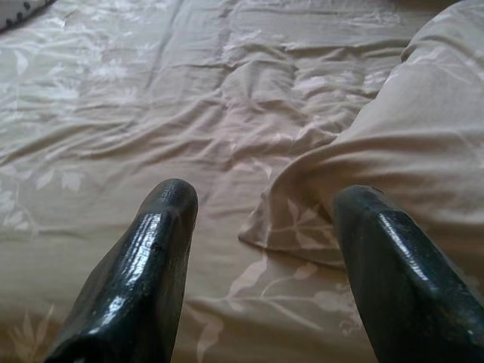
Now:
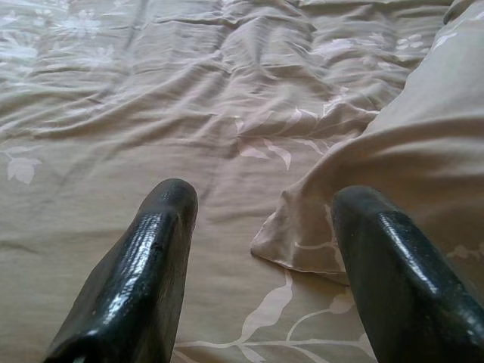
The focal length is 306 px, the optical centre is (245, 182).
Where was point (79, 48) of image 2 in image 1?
[110, 90]
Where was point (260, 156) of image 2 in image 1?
[248, 169]
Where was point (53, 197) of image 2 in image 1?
[94, 200]
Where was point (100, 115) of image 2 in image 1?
[127, 140]
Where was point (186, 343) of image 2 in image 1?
[190, 298]
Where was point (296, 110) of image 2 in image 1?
[277, 134]
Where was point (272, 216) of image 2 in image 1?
[253, 211]
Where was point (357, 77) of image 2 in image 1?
[328, 107]
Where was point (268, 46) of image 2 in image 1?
[258, 84]
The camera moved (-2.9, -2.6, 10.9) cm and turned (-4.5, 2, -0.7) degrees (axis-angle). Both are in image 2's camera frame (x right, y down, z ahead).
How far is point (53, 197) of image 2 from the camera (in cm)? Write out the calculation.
Match in image 1: (94, 200)
Lens distortion: small
Without the rotation = (94, 200) rotated by (4.5, -2, 0.7) degrees = (81, 174)
Disparity in x = 81 - 53 = 28 px
Pixels from centre = 81 - 245 = -164 px
Depth = (focal length * move right - pixels from centre * move ahead) / disparity = (306 * (-2.9) - (-164) * 10.9) / 28 = (-887.4 - (-1787.6)) / 28 = 900.2 / 28 = 32.1 cm
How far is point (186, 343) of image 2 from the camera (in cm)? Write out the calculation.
Match in image 1: (190, 298)
Lens distortion: small
Without the rotation = (190, 298) rotated by (4.5, -2, 0.7) degrees = (179, 271)
Disparity in y = 271 - 343 = -72 px
Pixels from centre = 271 - 182 = 89 px
Depth = (focal length * move down - pixels from centre * move ahead) / disparity = (306 * (-2.6) - 89 * 10.9) / (-72) = (-795.6 - 970.1) / (-72) = -1765.7 / (-72) = 24.5 cm
